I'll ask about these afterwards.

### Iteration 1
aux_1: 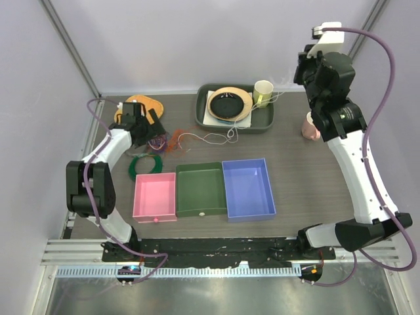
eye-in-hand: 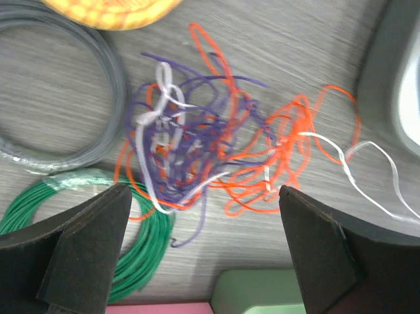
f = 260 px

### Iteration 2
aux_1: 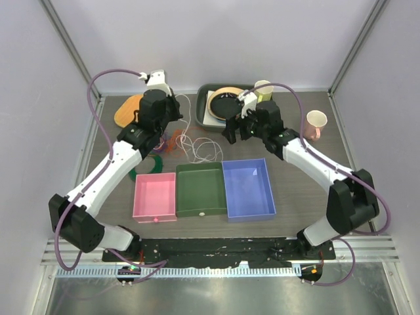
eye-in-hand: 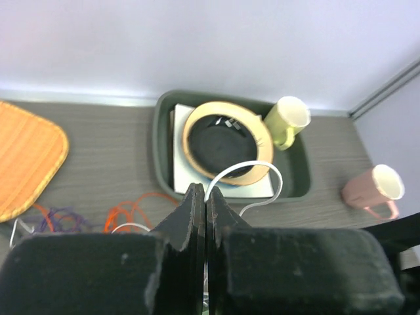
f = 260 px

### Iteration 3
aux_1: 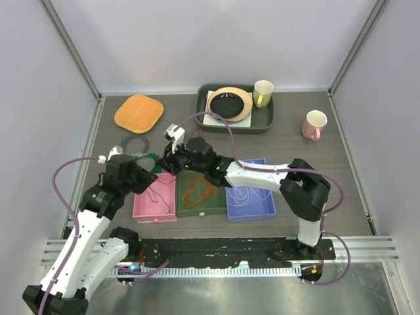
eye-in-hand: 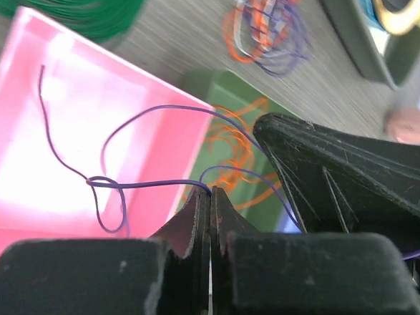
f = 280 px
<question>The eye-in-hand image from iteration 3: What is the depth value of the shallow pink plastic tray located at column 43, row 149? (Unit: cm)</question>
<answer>23.8 centimetres</answer>
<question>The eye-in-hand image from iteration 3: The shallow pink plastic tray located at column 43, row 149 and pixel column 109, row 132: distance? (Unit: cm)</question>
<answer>5.7 centimetres</answer>
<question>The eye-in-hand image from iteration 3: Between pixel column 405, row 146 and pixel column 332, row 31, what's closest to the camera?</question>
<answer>Pixel column 405, row 146</answer>
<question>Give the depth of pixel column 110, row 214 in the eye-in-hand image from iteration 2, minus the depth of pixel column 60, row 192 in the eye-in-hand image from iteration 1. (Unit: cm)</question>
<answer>25.6 centimetres</answer>
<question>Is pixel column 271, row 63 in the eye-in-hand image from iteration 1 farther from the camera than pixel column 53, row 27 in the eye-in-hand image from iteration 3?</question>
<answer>Yes</answer>
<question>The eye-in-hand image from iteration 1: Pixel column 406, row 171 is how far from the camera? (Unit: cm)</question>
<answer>35.4 centimetres</answer>
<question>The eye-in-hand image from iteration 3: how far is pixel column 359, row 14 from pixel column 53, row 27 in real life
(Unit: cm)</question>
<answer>37.7 centimetres</answer>
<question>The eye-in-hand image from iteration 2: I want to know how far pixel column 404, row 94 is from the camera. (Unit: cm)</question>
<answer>71.7 centimetres</answer>
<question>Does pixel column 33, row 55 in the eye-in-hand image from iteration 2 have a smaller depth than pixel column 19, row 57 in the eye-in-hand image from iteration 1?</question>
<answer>No</answer>
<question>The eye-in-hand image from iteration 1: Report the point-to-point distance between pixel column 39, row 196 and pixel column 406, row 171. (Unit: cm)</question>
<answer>43.2 centimetres</answer>
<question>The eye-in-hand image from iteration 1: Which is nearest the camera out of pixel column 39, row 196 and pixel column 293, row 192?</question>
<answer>Pixel column 293, row 192</answer>
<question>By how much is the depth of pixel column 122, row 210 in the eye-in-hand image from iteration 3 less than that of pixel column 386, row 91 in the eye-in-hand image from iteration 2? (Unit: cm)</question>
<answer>45.3 centimetres</answer>
